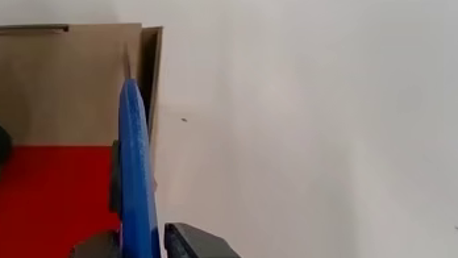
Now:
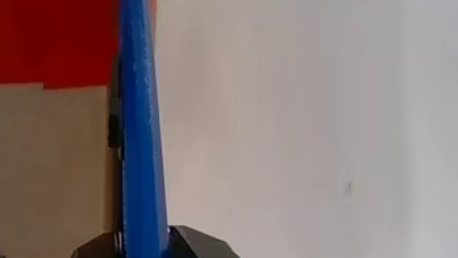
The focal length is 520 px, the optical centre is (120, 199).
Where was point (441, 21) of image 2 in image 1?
[396, 246]
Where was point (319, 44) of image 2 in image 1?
[295, 256]
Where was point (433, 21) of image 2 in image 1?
[390, 246]
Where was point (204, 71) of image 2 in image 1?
out of view
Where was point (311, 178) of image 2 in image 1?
out of view
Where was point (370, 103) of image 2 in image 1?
out of view
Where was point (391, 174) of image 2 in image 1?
out of view
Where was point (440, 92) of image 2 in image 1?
out of view
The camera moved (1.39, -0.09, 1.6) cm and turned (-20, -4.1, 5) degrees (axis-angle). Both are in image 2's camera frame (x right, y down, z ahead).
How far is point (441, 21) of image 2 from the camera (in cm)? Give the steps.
Match in image 1: (396, 246)
Lens distortion: too large to triangulate
Depth ≈ 17.2 cm
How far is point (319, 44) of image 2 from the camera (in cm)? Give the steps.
Match in image 1: (295, 256)
Lens distortion: small
Corrected for the turn = (295, 256) rotated by (20, 4.1, -5) degrees = (340, 53)
Parallax in x = 340 − 319 = 21 px
Pixels from centre = 340 − 120 = 220 px
Depth = (focal length × move right − pixels from centre × move ahead) / parallax = (520 × 1.39 − 220 × 1.6) / 21 = (722.8 − 352) / 21 = 370.8 / 21 = 17.7 cm
